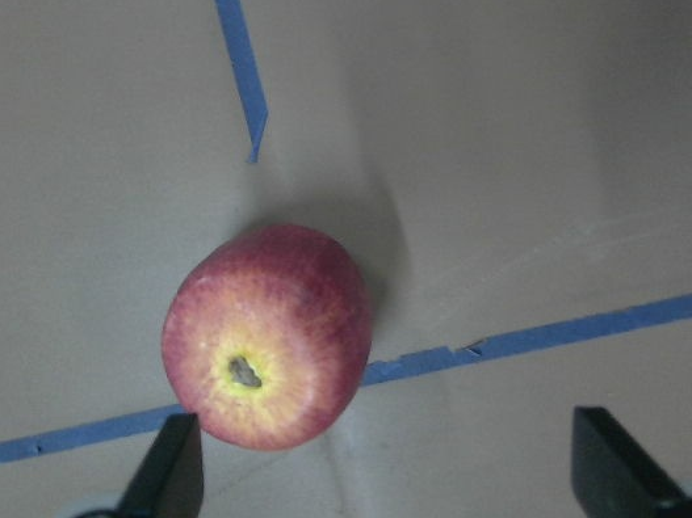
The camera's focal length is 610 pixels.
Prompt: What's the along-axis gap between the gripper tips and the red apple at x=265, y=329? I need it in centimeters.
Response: 3.6 centimeters.

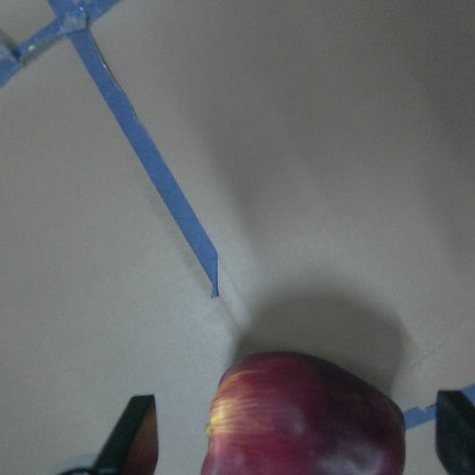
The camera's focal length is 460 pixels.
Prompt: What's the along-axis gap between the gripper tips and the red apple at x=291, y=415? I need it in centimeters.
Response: 1.0 centimeters.

